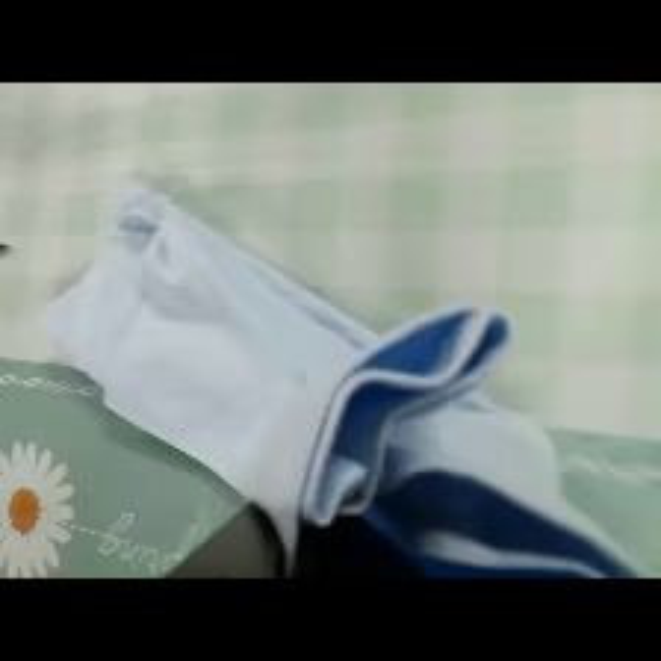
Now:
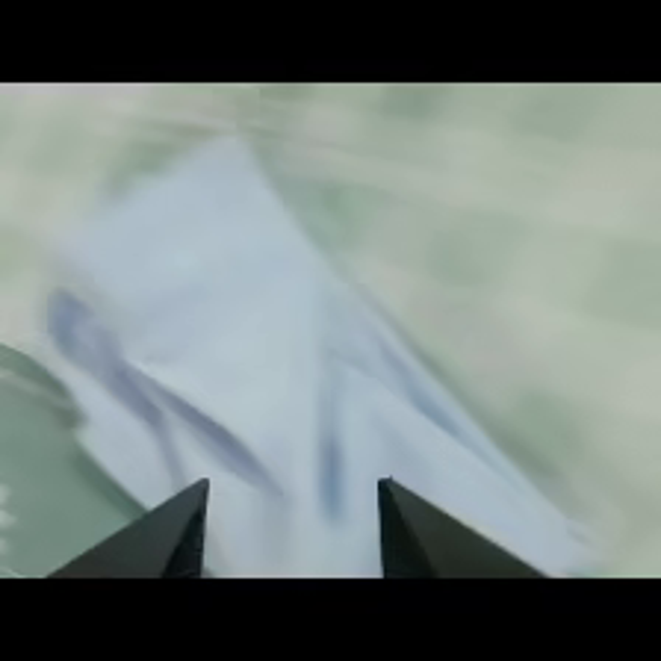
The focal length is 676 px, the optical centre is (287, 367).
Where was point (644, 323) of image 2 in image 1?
[450, 227]
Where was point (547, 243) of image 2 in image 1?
[385, 192]
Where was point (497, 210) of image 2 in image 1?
[352, 179]
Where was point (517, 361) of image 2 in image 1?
[380, 272]
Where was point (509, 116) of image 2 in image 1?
[351, 120]
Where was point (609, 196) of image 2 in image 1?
[416, 154]
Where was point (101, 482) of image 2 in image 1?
[114, 434]
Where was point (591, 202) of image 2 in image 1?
[406, 160]
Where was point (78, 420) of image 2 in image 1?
[93, 394]
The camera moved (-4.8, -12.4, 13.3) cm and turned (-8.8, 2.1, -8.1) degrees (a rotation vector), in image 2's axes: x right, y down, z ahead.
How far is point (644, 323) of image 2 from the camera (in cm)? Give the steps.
In image 1: (450, 227)
Lens distortion: small
Without the rotation = (450, 227) rotated by (8.8, -2.1, 8.1) degrees = (456, 140)
Parallax in x = 456 - 644 = -188 px
Pixels from centre = 456 - 287 = 169 px
Depth = (focal length * move right - pixels from centre * move ahead) / parallax = (676 * (-4.8) - 169 * 13.3) / (-188) = (-3244.8 - 2247.7) / (-188) = -5492.5 / (-188) = 29.2 cm
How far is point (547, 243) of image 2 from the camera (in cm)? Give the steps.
In image 1: (385, 192)
Lens distortion: small
Without the rotation = (385, 192) rotated by (8.8, -2.1, 8.1) degrees = (397, 92)
Parallax in y = 92 - 243 = -151 px
Pixels from centre = 92 - 367 = -275 px
Depth = (focal length * move down - pixels from centre * move ahead) / parallax = (676 * (-12.4) - (-275) * 13.3) / (-151) = (-8382.4 - (-3657.5)) / (-151) = -4724.9 / (-151) = 31.3 cm
